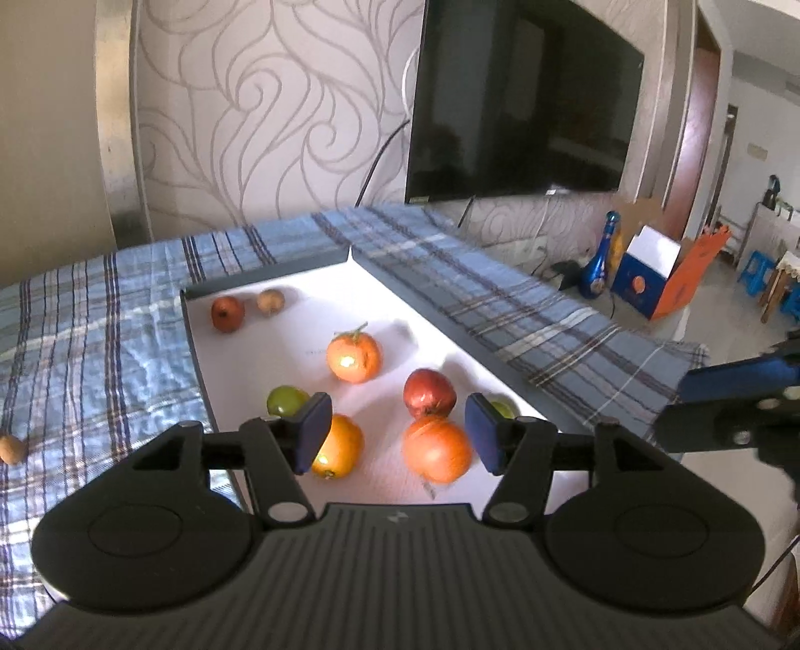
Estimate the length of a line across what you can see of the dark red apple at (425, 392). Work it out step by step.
True span ≈ 3.3 cm
Edges: (403, 395), (454, 390)
Span in pixels = √((454 - 403)² + (395 - 390)²) = 51 px
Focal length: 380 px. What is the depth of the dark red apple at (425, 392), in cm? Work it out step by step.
Distance = focal length · true span / span in pixels = 380 · 3.3 / 51 = 24.6 cm
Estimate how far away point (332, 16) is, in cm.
47.4
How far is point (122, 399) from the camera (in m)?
0.226
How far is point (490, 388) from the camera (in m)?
0.246
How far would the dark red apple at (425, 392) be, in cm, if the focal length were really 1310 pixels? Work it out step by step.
Distance = focal length · true span / span in pixels = 1310 · 3.3 / 51 = 84.8 cm
